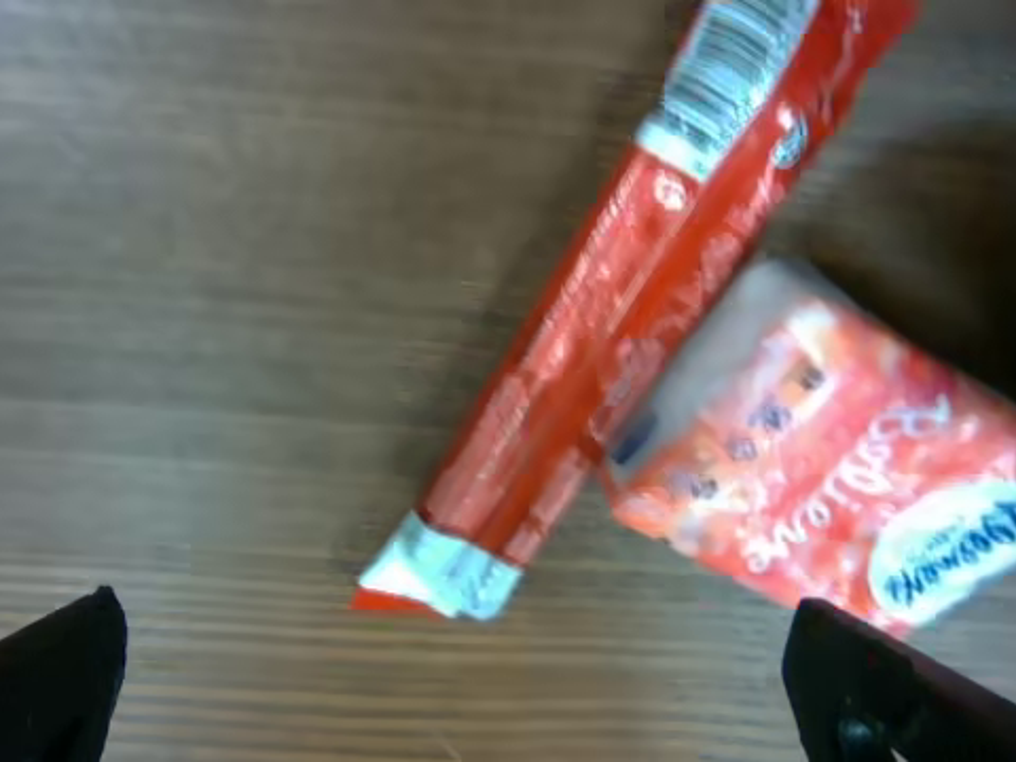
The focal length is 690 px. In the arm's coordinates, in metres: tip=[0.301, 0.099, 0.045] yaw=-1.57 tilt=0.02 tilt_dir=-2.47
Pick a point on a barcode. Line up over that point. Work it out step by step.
Barcode: at (727, 53)
Where the gripper would land: (452, 448)
Offset right in the image ~ 0.042 m
Offset up in the image ~ 0.073 m
Image right, in the arm's axes = (cos(yaw), sin(yaw)) = (cos(-1.57), sin(-1.57)) = (0.001, -1.000)
Image up, in the arm's axes = (-sin(yaw), cos(yaw)) = (1.000, 0.001)
Move = offset right * image right + offset up * image up = 0.042 * (0.001, -1.000) + 0.073 * (1.000, 0.001) = (0.073, -0.042) m
Target = tip + move = (0.301, 0.099) + (0.073, -0.042) = (0.374, 0.057) m
Length of the move = sqrt(0.073**2 + (-0.042)**2) = 0.084 m
Already lined up (within 0.02 m)? 0.084 >= 0.02, so no
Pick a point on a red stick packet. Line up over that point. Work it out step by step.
Red stick packet: at (631, 318)
Where the gripper would land: (452, 448)
Offset right in the image ~ 0.031 m
Offset up in the image ~ 0.030 m
Image right, in the arm's axes = (cos(yaw), sin(yaw)) = (cos(-1.57), sin(-1.57)) = (0.001, -1.000)
Image up, in the arm's axes = (-sin(yaw), cos(yaw)) = (1.000, 0.001)
Move = offset right * image right + offset up * image up = 0.031 * (0.001, -1.000) + 0.030 * (1.000, 0.001) = (0.030, -0.031) m
Target = tip + move = (0.301, 0.099) + (0.030, -0.031) = (0.331, 0.068) m
Length of the move = sqrt(0.030**2 + (-0.031)**2) = 0.043 m
Already lined up (within 0.02 m)? 0.043 >= 0.02, so no
